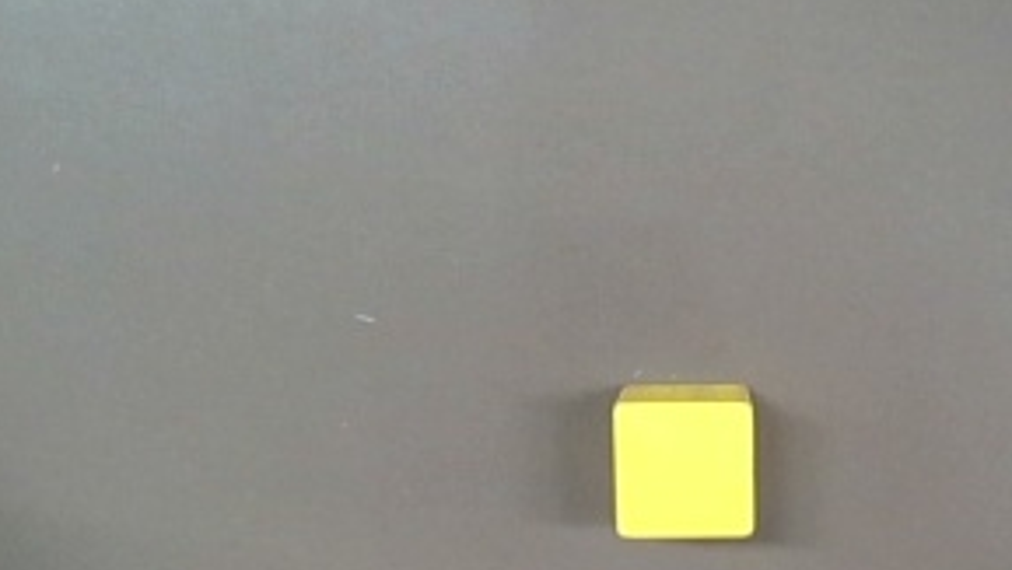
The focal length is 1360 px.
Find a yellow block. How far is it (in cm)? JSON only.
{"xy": [684, 431], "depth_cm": 48.5}
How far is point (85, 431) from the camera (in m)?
0.542
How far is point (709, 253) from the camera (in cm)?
51.9
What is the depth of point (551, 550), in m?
0.545
